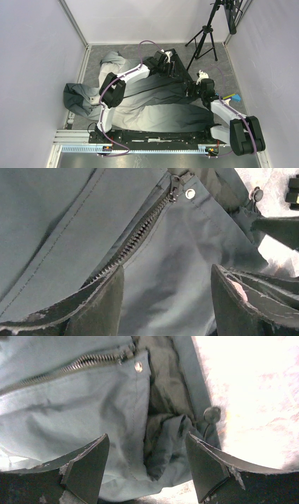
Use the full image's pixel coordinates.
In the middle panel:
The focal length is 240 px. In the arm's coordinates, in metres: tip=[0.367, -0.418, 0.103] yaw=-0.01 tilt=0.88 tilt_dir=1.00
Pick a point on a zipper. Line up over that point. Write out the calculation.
Zipper: pixel (136, 236)
Spot straight below the gripper: (121, 249)
Gap right in the image ≈ 0.015 m
Gap up in the image ≈ 0.010 m
Image right, in the arm's axes = (cos(yaw), sin(yaw)) = (cos(-0.01), sin(-0.01)) = (1.000, -0.010)
Image up, in the arm's axes = (-sin(yaw), cos(yaw)) = (0.010, 1.000)
Move = gap right × image right + gap up × image up = 0.015 × (1.000, -0.010) + 0.010 × (0.010, 1.000) = (0.015, 0.010) m
New position = tip + move = (0.367, -0.418) + (0.015, 0.010) = (0.382, -0.408) m
Distance to move = √(0.015² + 0.010²) = 0.018 m
Already lined up (within 0.02 m)? 0.018 < 0.02, so yes
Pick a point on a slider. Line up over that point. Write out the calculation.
Slider: pixel (173, 191)
Spot straight below the gripper: (121, 249)
Gap right in the image ≈ 0.056 m
Gap up in the image ≈ 0.052 m
Image right, in the arm's axes = (cos(yaw), sin(yaw)) = (cos(-0.01), sin(-0.01)) = (1.000, -0.010)
Image up, in the arm's axes = (-sin(yaw), cos(yaw)) = (0.010, 1.000)
Move = gap right × image right + gap up × image up = 0.056 × (1.000, -0.010) + 0.052 × (0.010, 1.000) = (0.057, 0.051) m
New position = tip + move = (0.367, -0.418) + (0.057, 0.051) = (0.424, -0.367) m
Distance to move = √(0.057² + 0.051²) = 0.076 m
Already lined up (within 0.02 m)? 0.076 ≥ 0.02, so no
